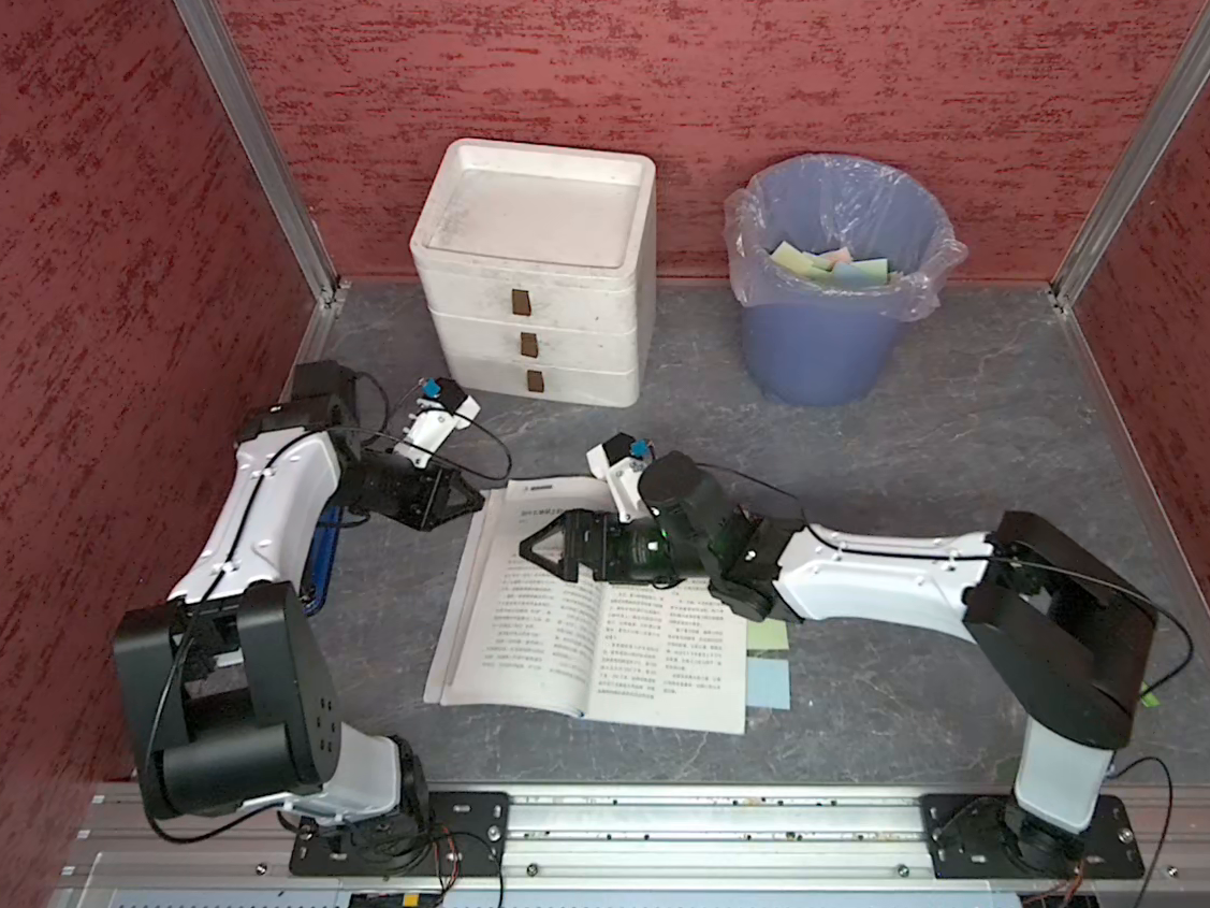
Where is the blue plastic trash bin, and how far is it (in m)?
(830, 291), 0.846 m
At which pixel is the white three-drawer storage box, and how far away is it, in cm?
(539, 280), 90.7 cm
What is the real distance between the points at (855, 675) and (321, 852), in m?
0.562
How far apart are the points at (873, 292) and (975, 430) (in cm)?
34.2
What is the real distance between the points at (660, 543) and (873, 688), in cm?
32.3
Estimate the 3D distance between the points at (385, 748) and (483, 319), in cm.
49.4
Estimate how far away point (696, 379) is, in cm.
112.0
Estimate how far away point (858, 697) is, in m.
0.843
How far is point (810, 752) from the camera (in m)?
0.807
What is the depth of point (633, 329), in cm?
97.0
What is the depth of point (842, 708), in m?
0.835
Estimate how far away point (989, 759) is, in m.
0.805
